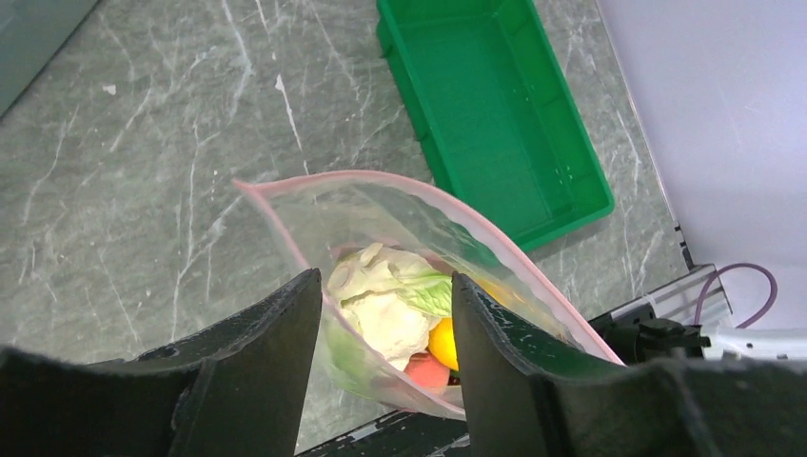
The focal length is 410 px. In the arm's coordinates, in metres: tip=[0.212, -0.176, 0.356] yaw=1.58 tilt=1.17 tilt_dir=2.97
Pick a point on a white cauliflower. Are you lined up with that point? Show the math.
White cauliflower: at (381, 309)
Going straight down, the gripper lands at: (278, 313)
Error right in the picture ≈ 0.056 m
Error up in the picture ≈ -0.002 m
Picture right, in the arm's axes = (cos(yaw), sin(yaw)) = (cos(1.58), sin(1.58)) = (-0.009, 1.000)
Picture up, in the arm's axes = (-sin(yaw), cos(yaw)) = (-1.000, -0.009)
Move = error right · picture right + error up · picture up = 0.056 · (-0.009, 1.000) + (-0.002) · (-1.000, -0.009) = (0.001, 0.056) m
New position = tip + move = (0.212, -0.176) + (0.001, 0.056) = (0.213, -0.120) m
Length of the move = √(0.001² + 0.056²) = 0.056 m
Lined up (within 0.02 m)? 0.056 ≥ 0.02, so no
